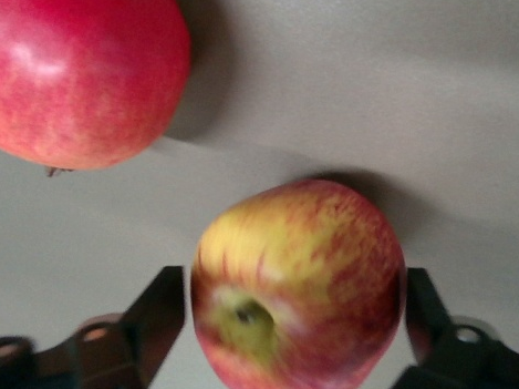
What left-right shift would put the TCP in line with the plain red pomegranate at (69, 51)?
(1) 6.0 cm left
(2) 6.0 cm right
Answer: 1
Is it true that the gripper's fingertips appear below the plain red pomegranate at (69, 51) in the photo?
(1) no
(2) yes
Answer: 2
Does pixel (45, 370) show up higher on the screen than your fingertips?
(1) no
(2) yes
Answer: 1
